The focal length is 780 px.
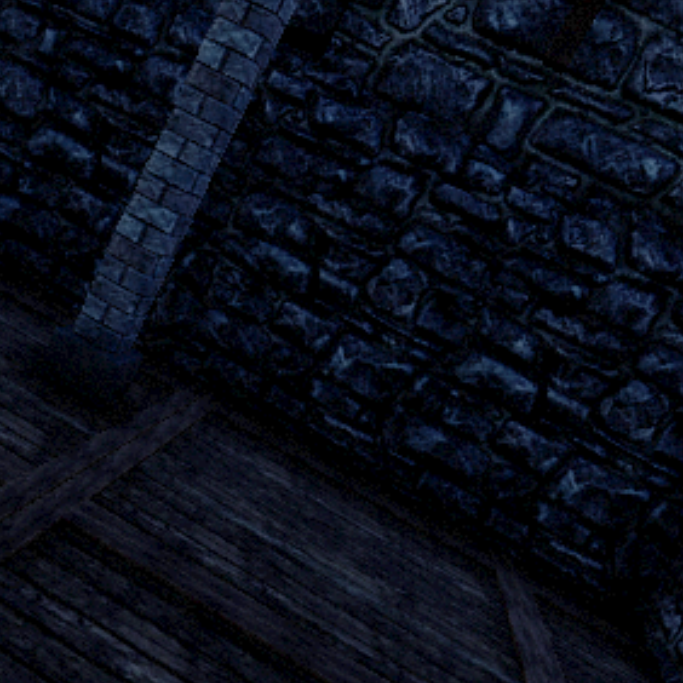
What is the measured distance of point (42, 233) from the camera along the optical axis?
286 inches

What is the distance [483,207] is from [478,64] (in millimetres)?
1305

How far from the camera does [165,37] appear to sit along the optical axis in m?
7.32

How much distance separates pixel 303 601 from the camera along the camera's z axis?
422 cm

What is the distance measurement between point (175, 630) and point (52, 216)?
17.0ft

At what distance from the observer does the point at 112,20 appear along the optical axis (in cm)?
729

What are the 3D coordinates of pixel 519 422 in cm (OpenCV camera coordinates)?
(147, 73, 711)

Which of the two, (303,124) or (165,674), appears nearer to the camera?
(165,674)

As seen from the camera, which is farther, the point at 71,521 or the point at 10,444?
the point at 10,444

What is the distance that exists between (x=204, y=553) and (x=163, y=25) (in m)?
5.38

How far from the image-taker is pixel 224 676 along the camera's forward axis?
10.4 feet

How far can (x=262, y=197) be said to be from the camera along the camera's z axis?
7.11 metres

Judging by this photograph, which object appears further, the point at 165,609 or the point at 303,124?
the point at 303,124

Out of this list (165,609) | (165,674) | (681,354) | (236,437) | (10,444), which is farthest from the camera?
(681,354)

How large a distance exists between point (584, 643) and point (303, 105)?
16.3 ft

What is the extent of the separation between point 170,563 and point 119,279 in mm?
2212

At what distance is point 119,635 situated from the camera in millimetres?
3041

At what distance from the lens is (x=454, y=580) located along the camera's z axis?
585cm

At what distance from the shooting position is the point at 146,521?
407 centimetres

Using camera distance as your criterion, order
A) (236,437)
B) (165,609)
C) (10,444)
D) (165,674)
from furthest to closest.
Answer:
(236,437), (10,444), (165,609), (165,674)

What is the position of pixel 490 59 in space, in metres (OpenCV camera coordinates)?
(1.21, -2.44, 7.28)

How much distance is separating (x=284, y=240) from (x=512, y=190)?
6.55 feet

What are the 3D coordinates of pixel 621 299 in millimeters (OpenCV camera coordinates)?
(2239, -328, 7029)
